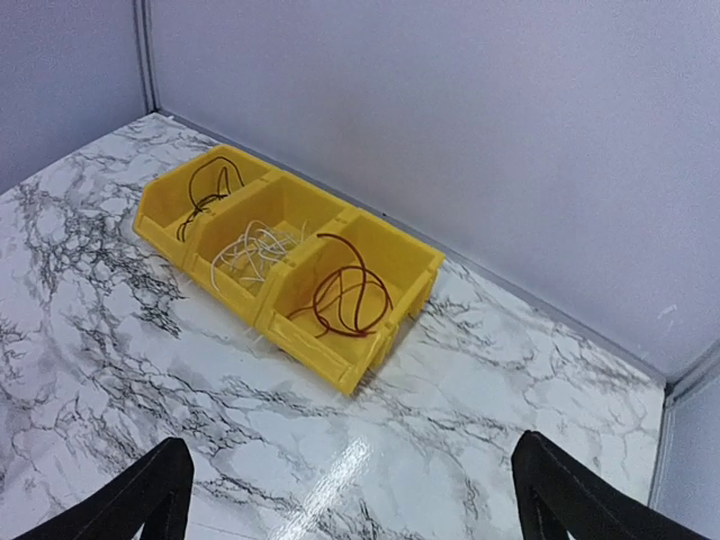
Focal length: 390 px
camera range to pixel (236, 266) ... 0.472m
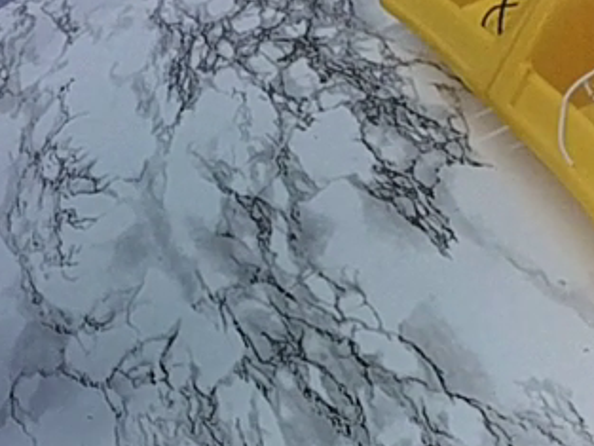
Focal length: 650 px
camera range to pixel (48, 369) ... 0.319m
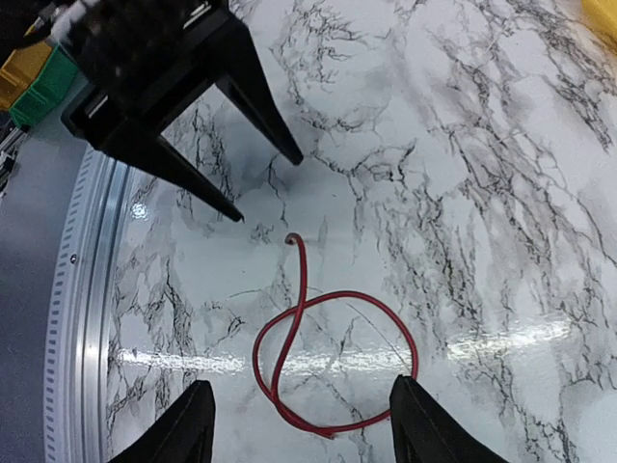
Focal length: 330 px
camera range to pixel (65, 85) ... 0.523m
